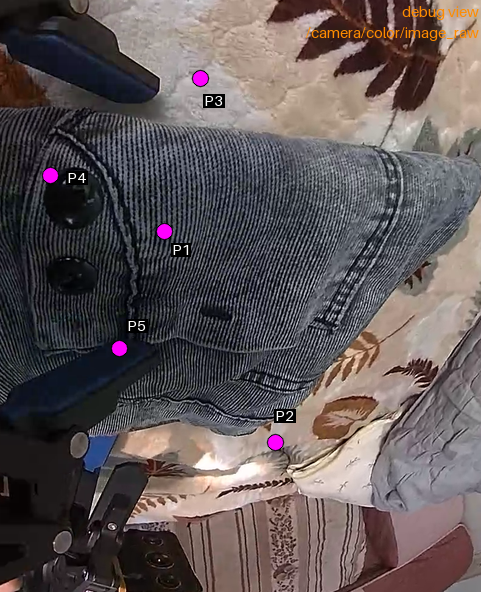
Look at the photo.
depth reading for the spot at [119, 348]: 0.109m
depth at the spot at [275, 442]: 0.428m
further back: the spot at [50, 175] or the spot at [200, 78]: the spot at [200, 78]
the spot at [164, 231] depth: 0.096m
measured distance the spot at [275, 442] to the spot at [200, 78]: 0.408m
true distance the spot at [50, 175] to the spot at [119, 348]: 0.054m
